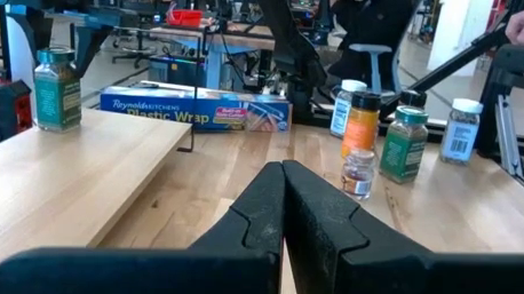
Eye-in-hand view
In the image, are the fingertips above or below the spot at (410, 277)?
Above.
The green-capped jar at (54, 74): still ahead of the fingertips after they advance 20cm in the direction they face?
Yes.
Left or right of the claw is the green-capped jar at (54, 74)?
Left.
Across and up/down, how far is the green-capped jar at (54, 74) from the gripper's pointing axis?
25.0cm to the left, 5.8cm down.
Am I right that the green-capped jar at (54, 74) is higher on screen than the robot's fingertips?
Yes.
